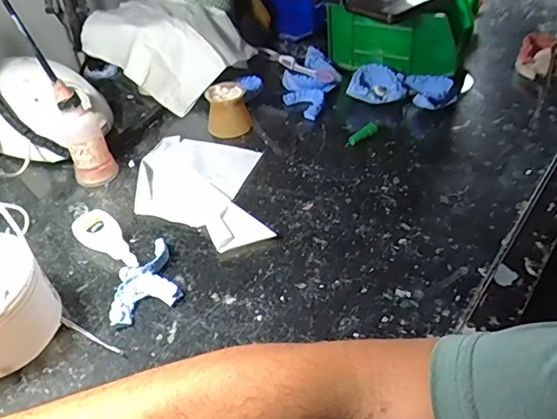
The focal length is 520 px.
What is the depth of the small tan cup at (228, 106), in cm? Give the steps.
Edge pixels: (228, 81), (228, 139)
Physical span ~ 6.6 cm
Span in pixels = 139 - 81 = 58 px
Depth = focal length * physical span / span in pixels = 520 * 6.6 / 58 = 59.2 cm
